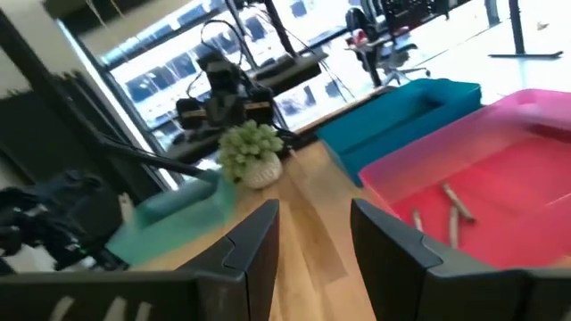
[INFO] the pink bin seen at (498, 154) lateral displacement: right 27.8 cm
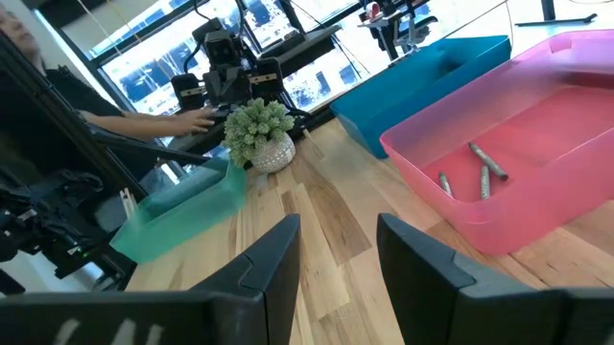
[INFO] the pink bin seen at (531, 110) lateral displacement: right 26.6 cm
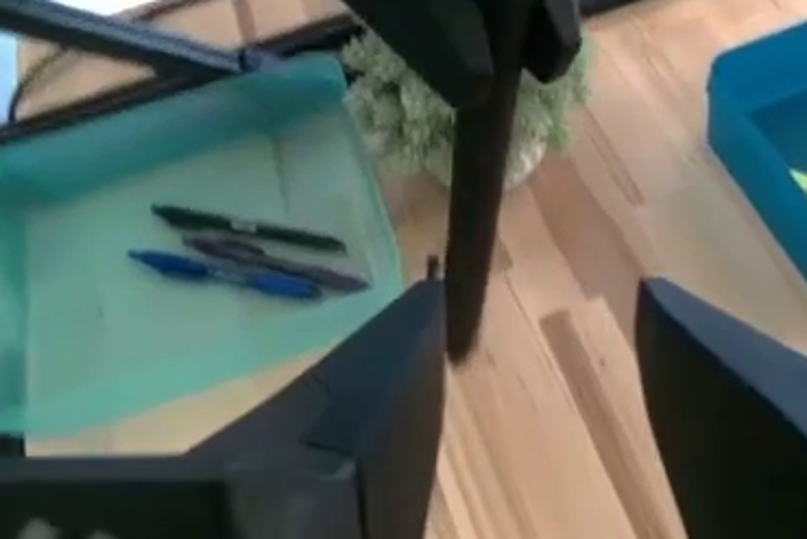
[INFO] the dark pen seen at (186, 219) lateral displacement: left 21.9 cm
